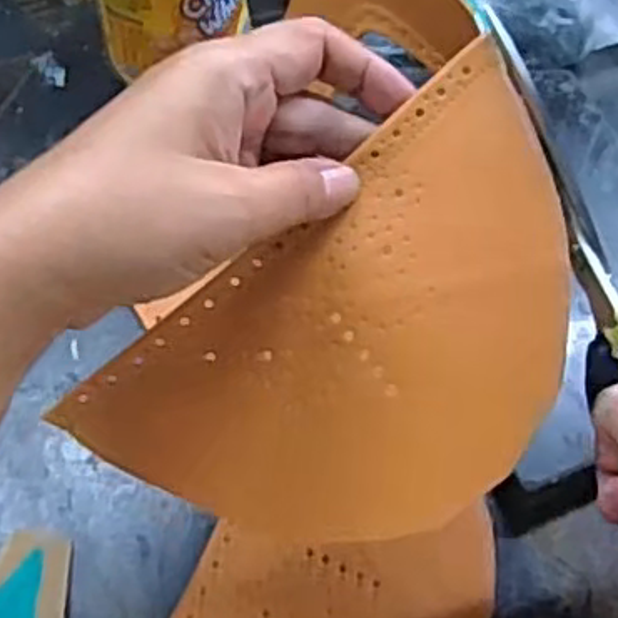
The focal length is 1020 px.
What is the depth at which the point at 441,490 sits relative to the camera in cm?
34.2

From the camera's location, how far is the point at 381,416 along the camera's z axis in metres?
0.343

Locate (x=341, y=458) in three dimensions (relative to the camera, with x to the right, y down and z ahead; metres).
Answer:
(0.011, 0.048, 0.347)

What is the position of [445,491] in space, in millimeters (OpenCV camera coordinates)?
(44, 57, 341)

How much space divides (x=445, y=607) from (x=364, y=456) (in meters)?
0.097

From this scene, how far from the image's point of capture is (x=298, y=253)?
0.342 m

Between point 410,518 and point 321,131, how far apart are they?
0.129m

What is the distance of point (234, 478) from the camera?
0.355 m

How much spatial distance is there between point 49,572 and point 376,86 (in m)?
0.233

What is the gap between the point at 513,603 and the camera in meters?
0.415

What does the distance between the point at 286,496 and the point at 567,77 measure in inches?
10.93

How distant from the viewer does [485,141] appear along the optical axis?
32.6cm

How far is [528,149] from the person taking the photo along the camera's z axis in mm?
323

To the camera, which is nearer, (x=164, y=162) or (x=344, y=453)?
(x=164, y=162)

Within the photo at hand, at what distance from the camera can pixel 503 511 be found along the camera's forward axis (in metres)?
0.430

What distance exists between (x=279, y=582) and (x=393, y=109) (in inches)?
7.60

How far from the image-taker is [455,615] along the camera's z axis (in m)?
0.410

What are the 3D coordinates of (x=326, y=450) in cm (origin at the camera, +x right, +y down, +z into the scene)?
(0.6, 4.5, 34.8)

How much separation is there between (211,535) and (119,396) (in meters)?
0.095
